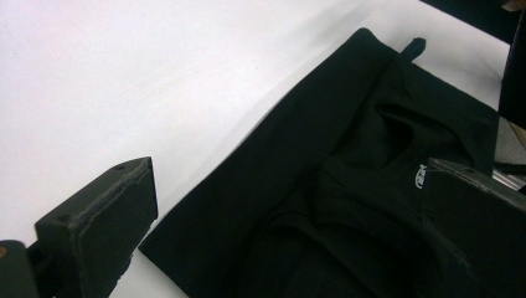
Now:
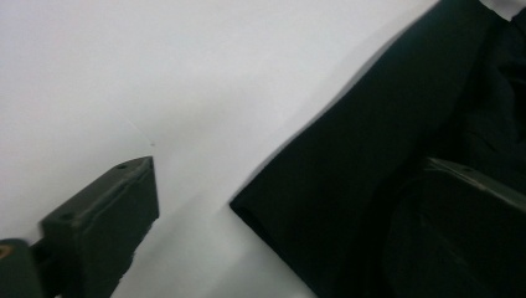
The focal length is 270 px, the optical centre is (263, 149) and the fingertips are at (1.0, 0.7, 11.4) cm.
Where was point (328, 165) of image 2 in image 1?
[217, 210]
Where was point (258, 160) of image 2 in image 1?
[163, 211]
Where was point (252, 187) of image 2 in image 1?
[153, 234]
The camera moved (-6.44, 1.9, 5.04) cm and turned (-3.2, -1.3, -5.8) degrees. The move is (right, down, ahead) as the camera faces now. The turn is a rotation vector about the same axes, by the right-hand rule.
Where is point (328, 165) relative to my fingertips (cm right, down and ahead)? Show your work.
Match in image 1: (217, 210)
Lens distortion: small
With the camera's turn undone = (217, 210) rotated by (3.2, 1.3, 5.8) degrees = (219, 190)
Shift in x = 219 - 328 = -109 px
Pixels from centre = 219 - 263 = -44 px
Depth = (focal length * move right - pixels from centre * move ahead) / shift = (270 * (-6.44) - (-44) * 5.04) / (-109) = (-1738.8 - (-221.76)) / (-109) = -1517.04 / (-109) = 13.9 cm
Right of the camera = (x - centre x) * depth / focal length = (328 - 263) * 13.9 / 270 = 3.3 cm
Down from the camera = (y - centre y) * depth / focal length = (165 - 149) * 13.9 / 270 = 0.8 cm
From the fingertips = (right, down, depth) - fingertips = (3.3, 0.8, 13.9) - (1.0, 0.7, 11.4) = (2.3, 0.1, 2.5) cm
Is that point where the fingertips would close? no
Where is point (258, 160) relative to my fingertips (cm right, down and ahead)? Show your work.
Match in image 1: (163, 211)
Lens distortion: small
With the camera's turn undone = (163, 211) rotated by (3.2, 1.3, 5.8) degrees = (166, 185)
Shift in x = 166 - 258 = -92 px
Pixels from centre = 166 - 263 = -97 px
Depth = (focal length * move right - pixels from centre * move ahead) / shift = (270 * (-6.44) - (-97) * 5.04) / (-92) = (-1738.8 - (-488.88)) / (-92) = -1249.92 / (-92) = 13.6 cm
Right of the camera = (x - centre x) * depth / focal length = (258 - 263) * 13.6 / 270 = -0.3 cm
Down from the camera = (y - centre y) * depth / focal length = (160 - 149) * 13.6 / 270 = 0.6 cm
From the fingertips = (right, down, depth) - fingertips = (-0.3, 0.6, 13.6) - (1.0, 0.7, 11.4) = (-1.3, -0.1, 2.2) cm
Is that point where the fingertips would close? no
